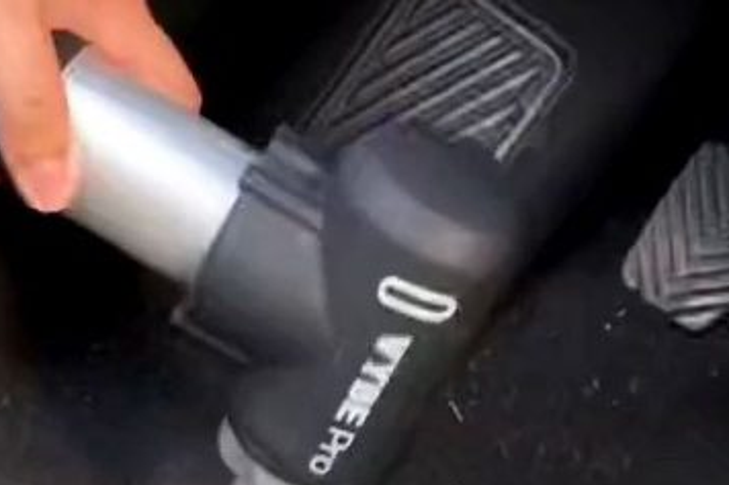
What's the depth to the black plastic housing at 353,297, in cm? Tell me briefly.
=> Estimated at 142 cm.
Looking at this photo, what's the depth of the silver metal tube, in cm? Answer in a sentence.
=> It's about 143 cm away.
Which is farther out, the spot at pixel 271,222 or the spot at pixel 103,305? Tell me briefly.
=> Probably the spot at pixel 103,305.
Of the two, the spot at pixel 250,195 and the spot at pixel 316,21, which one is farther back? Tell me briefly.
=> the spot at pixel 316,21
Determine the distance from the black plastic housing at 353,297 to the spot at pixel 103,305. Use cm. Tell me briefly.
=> Roughly 26 cm.
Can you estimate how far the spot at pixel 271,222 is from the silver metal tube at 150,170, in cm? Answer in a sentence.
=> They're about 5 cm apart.
